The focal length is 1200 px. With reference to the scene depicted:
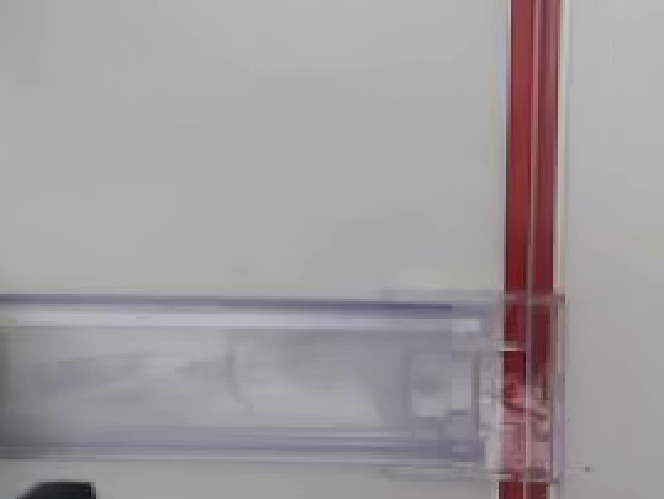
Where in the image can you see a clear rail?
(218, 381)

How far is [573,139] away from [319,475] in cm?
8.7

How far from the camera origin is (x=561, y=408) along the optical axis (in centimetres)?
24.5

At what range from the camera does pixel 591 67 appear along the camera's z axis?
237 mm

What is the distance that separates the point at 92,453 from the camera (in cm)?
25.5

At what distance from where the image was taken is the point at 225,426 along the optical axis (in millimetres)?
252

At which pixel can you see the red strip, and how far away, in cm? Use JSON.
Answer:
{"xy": [536, 112], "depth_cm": 23.9}

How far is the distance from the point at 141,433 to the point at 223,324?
29mm

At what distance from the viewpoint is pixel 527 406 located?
0.245 metres

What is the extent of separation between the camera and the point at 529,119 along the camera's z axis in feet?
0.785

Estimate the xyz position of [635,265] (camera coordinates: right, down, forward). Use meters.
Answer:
(0.062, 0.003, 0.241)

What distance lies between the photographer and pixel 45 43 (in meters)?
0.247

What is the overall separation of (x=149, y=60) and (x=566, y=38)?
0.084 meters

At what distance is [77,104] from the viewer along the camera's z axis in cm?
24.8

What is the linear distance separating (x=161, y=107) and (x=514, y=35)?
0.238 ft

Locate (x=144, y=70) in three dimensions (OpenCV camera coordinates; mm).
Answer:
(-38, -36, 246)
